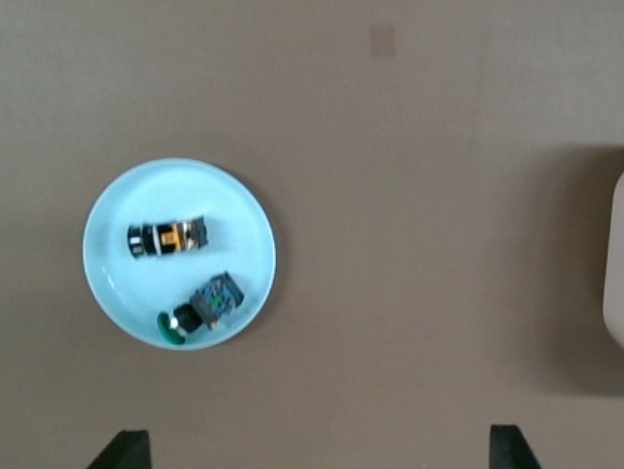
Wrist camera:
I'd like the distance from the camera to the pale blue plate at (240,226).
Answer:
22.4 in
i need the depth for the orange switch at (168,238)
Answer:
21.4 in
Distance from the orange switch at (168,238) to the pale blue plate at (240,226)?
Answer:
2.7 in
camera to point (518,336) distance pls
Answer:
22.3 in
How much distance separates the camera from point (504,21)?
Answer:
20.5 in
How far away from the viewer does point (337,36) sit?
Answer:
21.0 in
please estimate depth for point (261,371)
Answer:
23.4 in
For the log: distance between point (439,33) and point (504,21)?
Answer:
2.5 in
